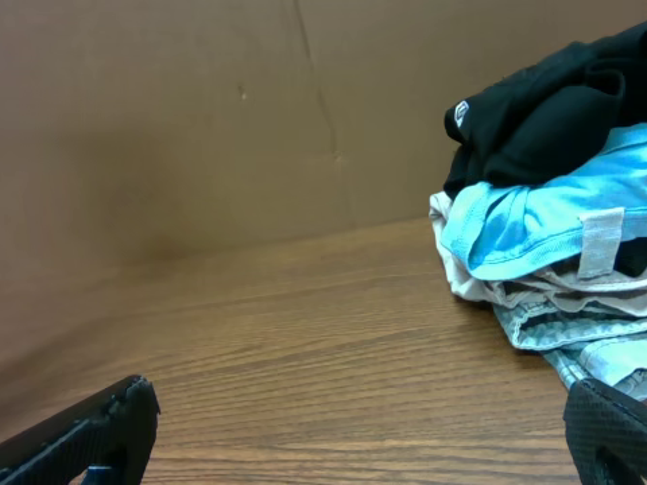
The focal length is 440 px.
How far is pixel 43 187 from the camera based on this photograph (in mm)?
715

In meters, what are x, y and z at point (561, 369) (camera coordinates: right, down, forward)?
(0.171, 0.092, 0.299)

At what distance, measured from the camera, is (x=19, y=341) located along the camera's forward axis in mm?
617

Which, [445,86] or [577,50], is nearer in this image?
[577,50]

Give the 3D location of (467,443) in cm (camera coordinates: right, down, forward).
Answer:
(9.6, 13.4, 28.3)

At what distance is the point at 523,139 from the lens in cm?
29.8

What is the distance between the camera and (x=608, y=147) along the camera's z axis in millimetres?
286

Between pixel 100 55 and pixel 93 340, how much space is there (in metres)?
0.362

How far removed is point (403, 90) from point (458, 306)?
0.283m

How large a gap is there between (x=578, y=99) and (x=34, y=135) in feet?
2.328

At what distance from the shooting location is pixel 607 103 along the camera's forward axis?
255mm

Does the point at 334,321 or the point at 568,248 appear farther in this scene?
the point at 334,321

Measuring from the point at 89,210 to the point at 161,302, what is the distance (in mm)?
231

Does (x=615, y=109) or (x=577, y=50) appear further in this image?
(x=577, y=50)

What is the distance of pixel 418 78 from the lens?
528 millimetres

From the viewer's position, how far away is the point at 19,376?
0.534 m

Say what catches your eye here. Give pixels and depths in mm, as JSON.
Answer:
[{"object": "brown wall", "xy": [202, 121], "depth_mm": 607}]

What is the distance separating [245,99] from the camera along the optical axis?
580 millimetres
